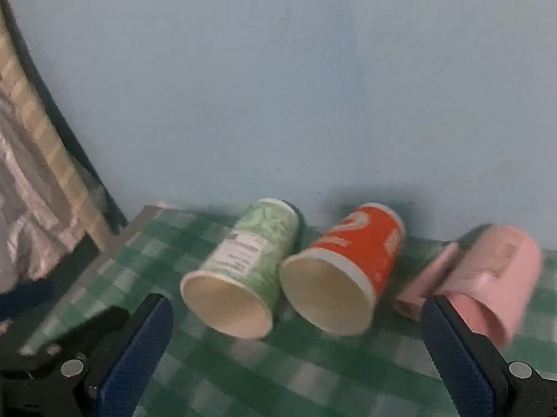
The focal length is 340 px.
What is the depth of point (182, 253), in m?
0.411
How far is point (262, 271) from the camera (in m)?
0.285
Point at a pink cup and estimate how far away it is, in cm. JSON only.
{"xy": [495, 273], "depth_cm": 21.3}
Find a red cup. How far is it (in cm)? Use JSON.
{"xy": [346, 273], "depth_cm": 24.3}
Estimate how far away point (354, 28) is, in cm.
24.2
